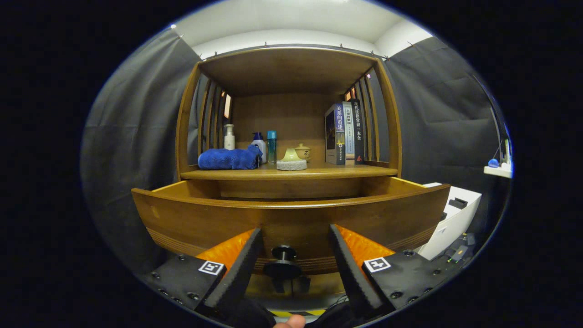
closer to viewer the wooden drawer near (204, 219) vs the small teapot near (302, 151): the wooden drawer
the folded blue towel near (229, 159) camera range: 14.6 in
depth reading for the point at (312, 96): 25.4 in
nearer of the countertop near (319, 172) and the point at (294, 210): the point at (294, 210)
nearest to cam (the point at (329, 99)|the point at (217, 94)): the point at (217, 94)
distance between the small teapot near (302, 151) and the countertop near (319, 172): 11.2 in
